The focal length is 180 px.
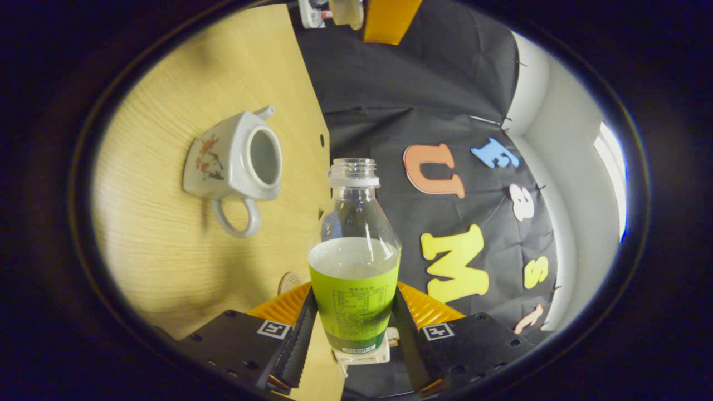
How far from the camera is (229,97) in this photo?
15.1 centimetres

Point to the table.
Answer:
(167, 250)

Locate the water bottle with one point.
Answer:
(353, 268)

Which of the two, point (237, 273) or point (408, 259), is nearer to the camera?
point (237, 273)

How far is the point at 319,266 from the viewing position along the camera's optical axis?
0.303ft

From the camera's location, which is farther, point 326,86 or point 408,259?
point 326,86

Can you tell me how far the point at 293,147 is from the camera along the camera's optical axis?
1.228ft

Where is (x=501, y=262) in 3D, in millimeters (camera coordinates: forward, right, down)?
(586, 657, 297)

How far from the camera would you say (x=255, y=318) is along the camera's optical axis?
0.062m

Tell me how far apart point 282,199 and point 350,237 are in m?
0.243

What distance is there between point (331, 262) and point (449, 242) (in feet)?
2.190

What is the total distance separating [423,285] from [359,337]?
22.19 inches

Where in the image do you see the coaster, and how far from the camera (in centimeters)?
(289, 281), 24.5 centimeters

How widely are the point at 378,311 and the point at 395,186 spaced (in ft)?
2.179

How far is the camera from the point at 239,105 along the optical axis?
0.179m

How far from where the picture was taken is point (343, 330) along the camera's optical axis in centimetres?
9.4

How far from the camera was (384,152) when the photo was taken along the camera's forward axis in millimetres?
796

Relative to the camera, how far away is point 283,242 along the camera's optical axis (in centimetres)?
27.1

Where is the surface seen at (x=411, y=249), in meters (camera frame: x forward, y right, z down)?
(0.617, 0.196, 0.183)

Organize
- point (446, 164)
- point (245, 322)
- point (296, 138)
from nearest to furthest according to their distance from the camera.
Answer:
point (245, 322) < point (296, 138) < point (446, 164)

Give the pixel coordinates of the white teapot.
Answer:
(236,161)
